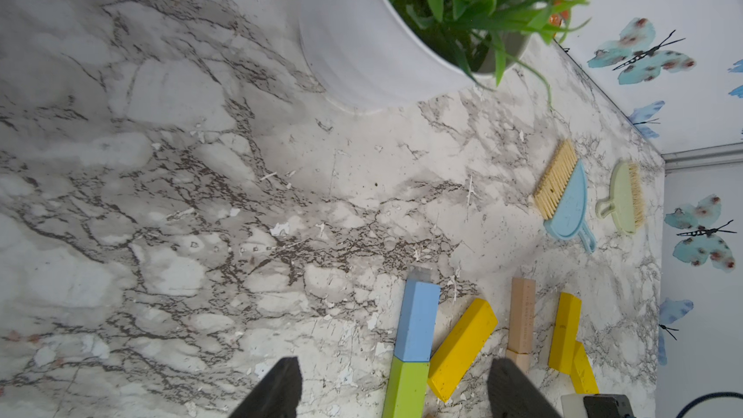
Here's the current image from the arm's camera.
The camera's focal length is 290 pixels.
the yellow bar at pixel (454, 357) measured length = 9.2 cm
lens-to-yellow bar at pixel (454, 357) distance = 26.7 cm
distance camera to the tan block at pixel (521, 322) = 32.7 cm
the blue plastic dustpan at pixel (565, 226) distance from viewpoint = 40.3 cm
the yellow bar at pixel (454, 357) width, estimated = 3.4 cm
